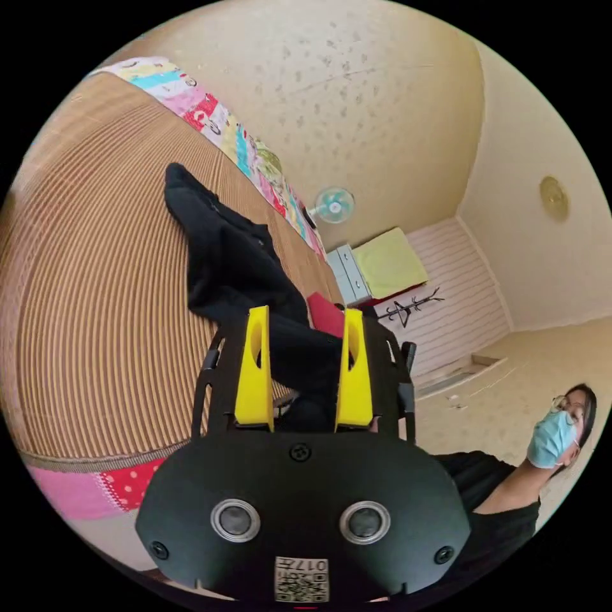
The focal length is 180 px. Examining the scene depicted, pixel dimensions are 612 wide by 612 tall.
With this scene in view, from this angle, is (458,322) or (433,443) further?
(458,322)

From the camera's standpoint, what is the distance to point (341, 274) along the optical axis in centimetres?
291.6

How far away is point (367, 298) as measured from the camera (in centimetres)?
283.9

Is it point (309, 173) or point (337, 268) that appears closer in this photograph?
point (309, 173)

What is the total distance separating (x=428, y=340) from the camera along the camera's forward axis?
2.774 m

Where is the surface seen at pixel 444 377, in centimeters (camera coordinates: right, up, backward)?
(231.7, -108.8, -245.4)

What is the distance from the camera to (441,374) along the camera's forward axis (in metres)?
2.525

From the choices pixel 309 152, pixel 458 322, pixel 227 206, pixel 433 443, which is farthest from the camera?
pixel 458 322

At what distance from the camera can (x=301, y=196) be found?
70.84 inches

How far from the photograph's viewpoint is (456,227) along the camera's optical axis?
264.0 centimetres

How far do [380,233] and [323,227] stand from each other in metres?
1.179

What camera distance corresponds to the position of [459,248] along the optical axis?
8.601 ft

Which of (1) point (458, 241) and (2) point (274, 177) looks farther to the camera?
(1) point (458, 241)

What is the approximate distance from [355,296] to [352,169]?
183.4 centimetres

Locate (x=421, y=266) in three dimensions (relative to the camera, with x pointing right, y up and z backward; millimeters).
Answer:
(1831, 768, -2565)

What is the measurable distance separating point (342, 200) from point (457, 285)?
2670mm

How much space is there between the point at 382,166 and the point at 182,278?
2358mm

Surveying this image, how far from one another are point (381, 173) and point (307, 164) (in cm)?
94.5

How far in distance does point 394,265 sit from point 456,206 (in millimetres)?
1857

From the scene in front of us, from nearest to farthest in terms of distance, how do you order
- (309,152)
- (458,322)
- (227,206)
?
(227,206)
(309,152)
(458,322)

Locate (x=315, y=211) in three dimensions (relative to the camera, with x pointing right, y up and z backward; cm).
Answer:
(6.8, 112.1, -178.7)

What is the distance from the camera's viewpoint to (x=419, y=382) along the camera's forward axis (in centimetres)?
268.5

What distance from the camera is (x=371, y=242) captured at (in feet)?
9.572
